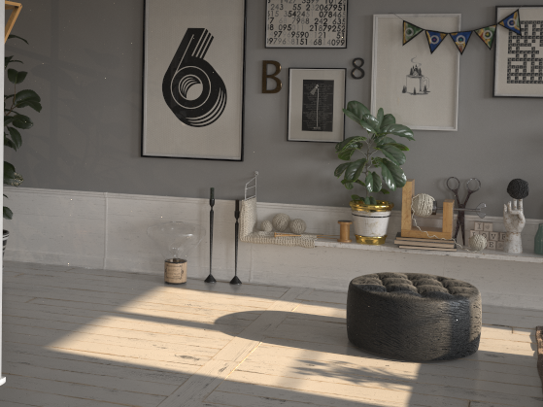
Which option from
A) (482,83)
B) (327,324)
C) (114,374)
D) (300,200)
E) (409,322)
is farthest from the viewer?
(300,200)

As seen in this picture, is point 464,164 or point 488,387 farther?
point 464,164

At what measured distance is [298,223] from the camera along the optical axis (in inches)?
239

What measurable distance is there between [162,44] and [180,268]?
167 cm

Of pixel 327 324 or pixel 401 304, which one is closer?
pixel 401 304

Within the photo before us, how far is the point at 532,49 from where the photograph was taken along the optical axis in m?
5.69

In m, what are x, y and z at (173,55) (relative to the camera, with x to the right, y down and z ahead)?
(-0.73, -1.10, 6.33)

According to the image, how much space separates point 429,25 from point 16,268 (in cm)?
356

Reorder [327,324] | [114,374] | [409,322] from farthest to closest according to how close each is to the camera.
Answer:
[327,324]
[409,322]
[114,374]

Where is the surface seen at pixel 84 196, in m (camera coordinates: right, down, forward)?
(-1.47, -0.05, 6.67)

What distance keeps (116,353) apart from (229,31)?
2657 mm

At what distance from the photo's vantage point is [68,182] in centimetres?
670

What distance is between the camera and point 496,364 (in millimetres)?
4643

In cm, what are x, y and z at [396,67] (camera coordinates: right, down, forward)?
(86, -94, 592)

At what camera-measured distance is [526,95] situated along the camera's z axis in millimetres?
5733

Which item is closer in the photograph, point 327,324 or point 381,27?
point 327,324

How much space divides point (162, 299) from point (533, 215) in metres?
2.52

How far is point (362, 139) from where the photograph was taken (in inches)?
224

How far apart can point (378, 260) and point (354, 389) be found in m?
2.05

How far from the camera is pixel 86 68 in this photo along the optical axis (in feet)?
21.5

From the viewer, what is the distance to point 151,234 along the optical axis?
6.10 meters

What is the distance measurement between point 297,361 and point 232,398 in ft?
2.15

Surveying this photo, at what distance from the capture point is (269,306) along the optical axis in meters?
5.68
